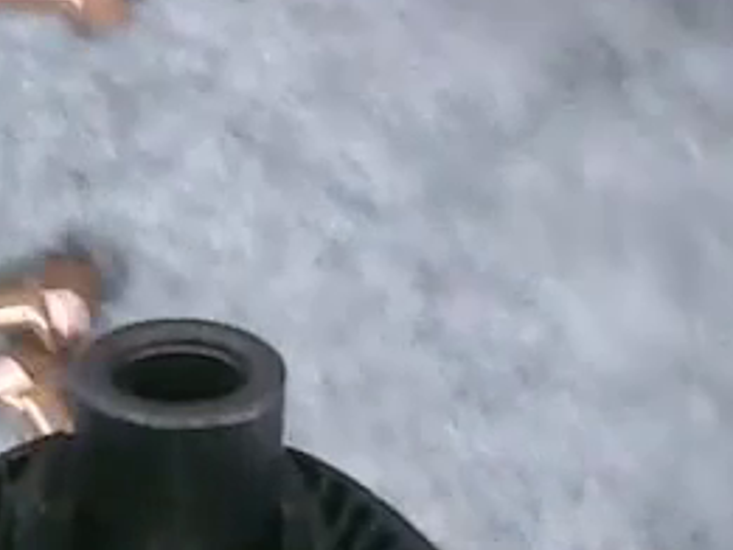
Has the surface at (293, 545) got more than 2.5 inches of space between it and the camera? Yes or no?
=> Yes.
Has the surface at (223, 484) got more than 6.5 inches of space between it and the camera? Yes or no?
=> No.
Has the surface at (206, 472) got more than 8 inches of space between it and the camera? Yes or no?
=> No.
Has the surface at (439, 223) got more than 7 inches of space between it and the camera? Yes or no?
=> Yes.
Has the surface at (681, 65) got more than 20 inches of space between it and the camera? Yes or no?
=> No.
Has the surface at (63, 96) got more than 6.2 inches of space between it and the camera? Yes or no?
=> Yes.
